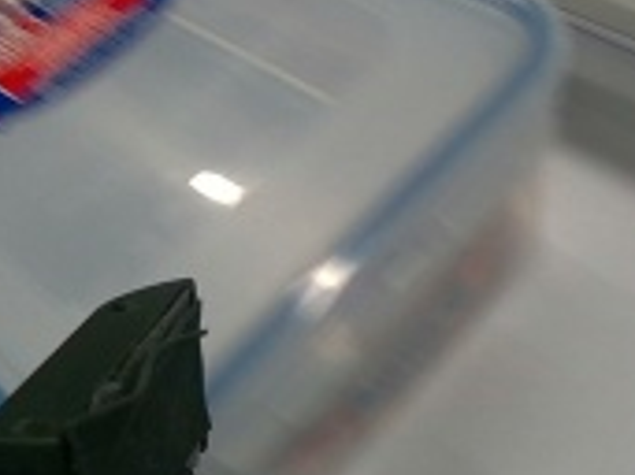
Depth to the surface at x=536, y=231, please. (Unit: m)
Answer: 0.204 m
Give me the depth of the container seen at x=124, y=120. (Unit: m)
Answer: 0.171 m
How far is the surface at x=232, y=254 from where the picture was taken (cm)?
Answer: 14.7 cm
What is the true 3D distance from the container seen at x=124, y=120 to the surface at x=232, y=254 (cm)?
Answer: 4.3 cm
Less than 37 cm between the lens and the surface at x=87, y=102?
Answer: yes
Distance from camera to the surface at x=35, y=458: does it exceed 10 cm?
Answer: no
